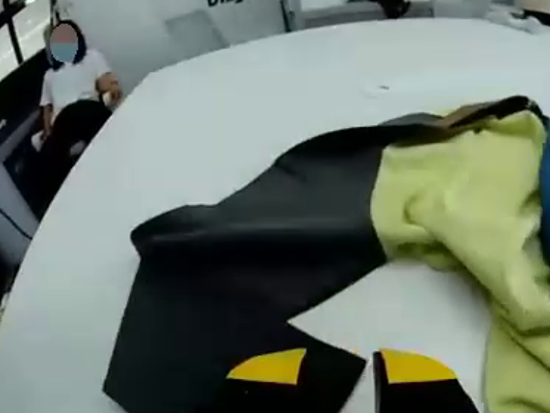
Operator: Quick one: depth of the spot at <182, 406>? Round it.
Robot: 0.13 m
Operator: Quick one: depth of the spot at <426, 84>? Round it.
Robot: 0.36 m
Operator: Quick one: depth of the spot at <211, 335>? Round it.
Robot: 0.17 m
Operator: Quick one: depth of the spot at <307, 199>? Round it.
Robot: 0.23 m
